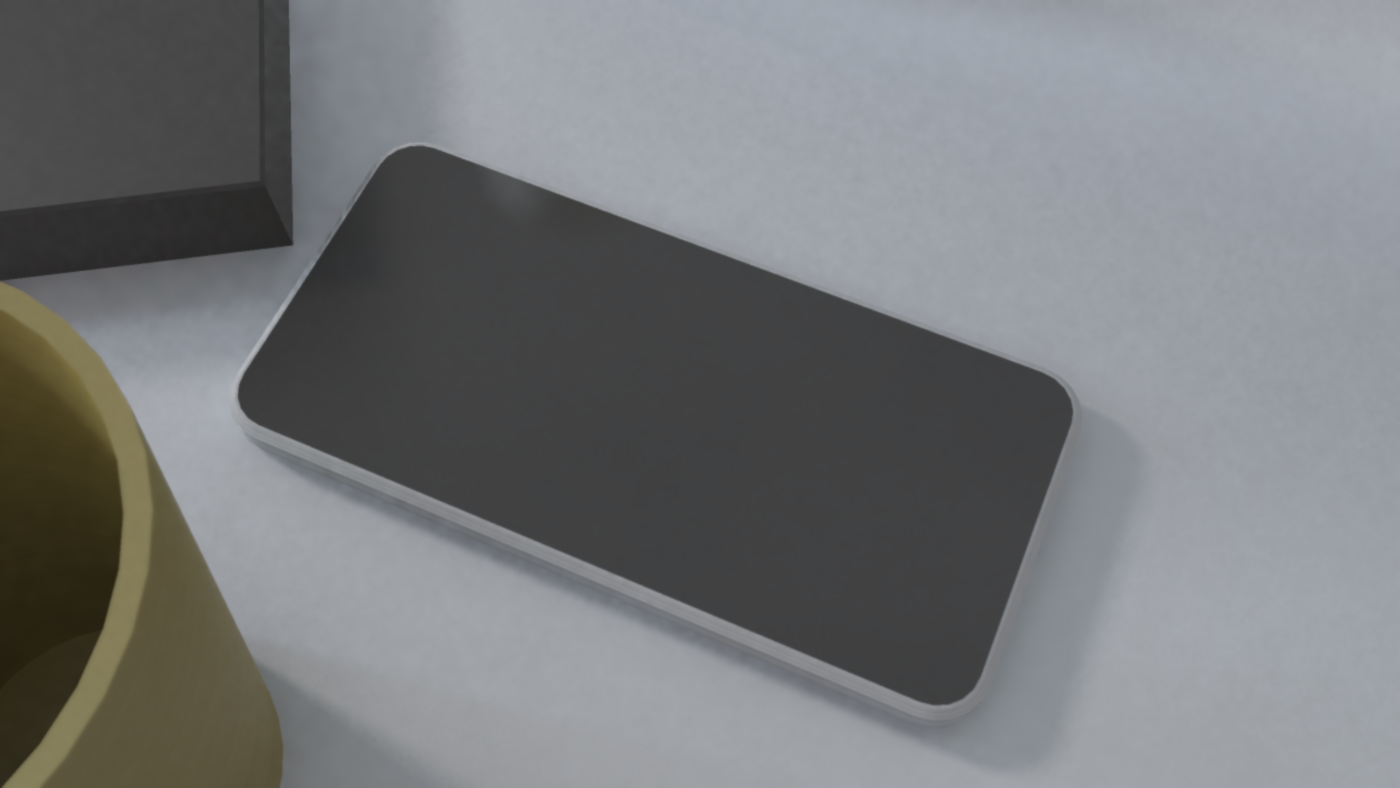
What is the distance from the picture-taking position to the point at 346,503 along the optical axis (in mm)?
259

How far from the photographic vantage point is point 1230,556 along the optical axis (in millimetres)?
254

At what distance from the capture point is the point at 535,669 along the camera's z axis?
0.805 ft

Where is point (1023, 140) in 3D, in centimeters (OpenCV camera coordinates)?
(6.6, -5.1, 29.4)

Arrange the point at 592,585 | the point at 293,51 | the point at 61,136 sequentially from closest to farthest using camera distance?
the point at 592,585 < the point at 61,136 < the point at 293,51

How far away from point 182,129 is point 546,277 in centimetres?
7.3

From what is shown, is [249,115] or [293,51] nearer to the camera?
[249,115]

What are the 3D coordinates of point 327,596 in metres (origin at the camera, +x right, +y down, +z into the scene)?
(-0.064, 0.035, 0.251)

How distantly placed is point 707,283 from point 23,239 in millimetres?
127

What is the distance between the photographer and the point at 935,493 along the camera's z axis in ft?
0.822

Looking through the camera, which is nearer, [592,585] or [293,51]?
[592,585]

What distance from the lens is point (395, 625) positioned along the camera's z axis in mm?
249

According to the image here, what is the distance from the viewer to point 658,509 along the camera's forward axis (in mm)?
250

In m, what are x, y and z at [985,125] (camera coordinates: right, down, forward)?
(0.058, -0.055, 0.296)

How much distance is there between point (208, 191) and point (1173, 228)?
183mm

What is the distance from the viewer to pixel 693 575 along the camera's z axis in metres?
0.244

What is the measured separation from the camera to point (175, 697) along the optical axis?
167 mm

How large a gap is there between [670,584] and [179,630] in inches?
3.76

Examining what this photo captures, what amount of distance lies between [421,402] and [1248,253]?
160mm

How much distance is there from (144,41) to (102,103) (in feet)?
0.052

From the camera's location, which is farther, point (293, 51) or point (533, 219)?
point (293, 51)

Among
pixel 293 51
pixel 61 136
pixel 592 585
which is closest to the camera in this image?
pixel 592 585

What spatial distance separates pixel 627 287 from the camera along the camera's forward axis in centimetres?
26.9
